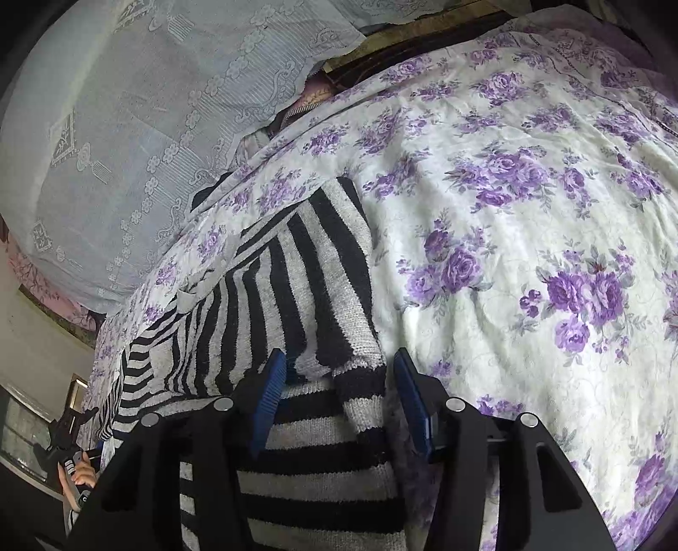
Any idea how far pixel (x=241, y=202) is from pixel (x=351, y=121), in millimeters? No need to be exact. 204 millimetres
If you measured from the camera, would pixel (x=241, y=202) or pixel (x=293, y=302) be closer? pixel (x=293, y=302)
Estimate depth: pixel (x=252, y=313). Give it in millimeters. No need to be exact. 182 millimetres
